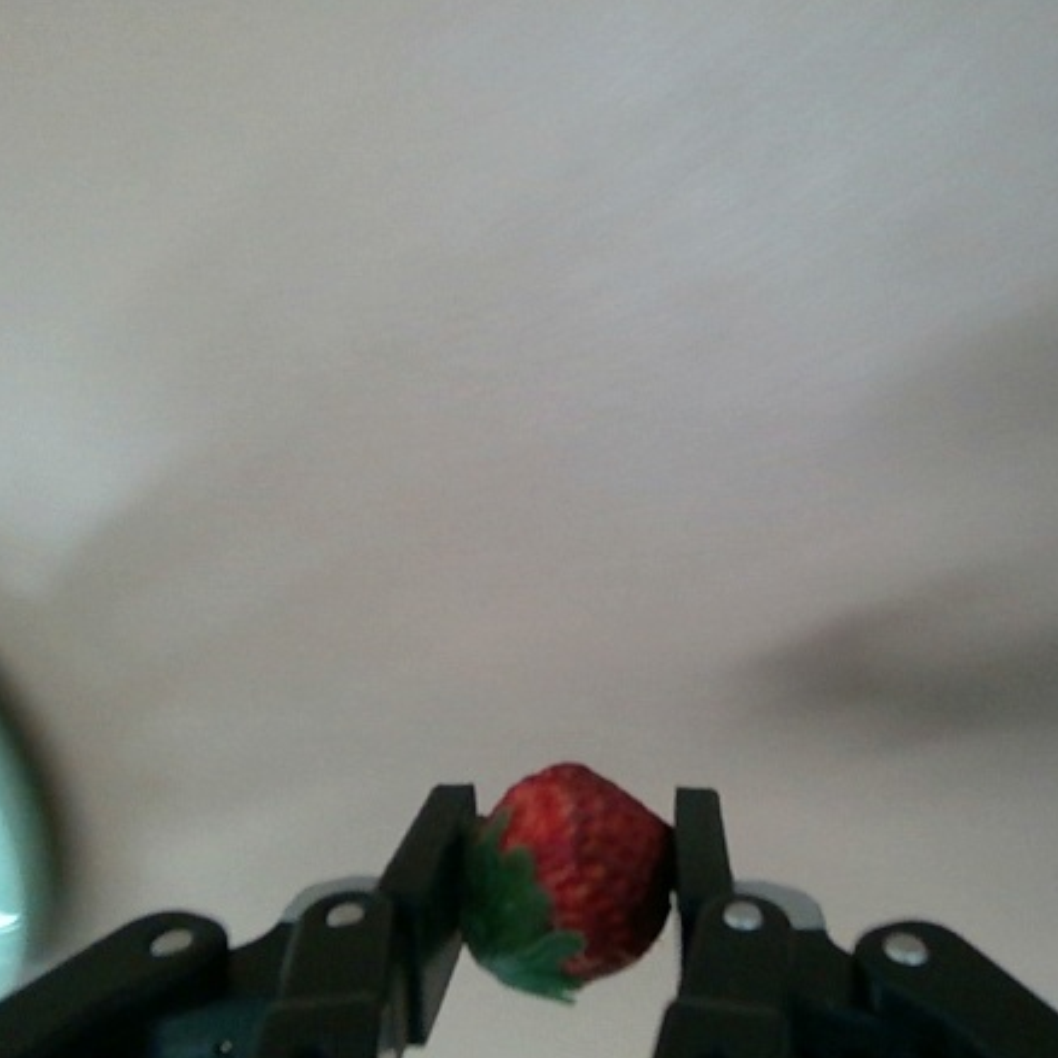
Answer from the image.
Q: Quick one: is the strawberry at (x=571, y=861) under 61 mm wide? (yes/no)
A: yes
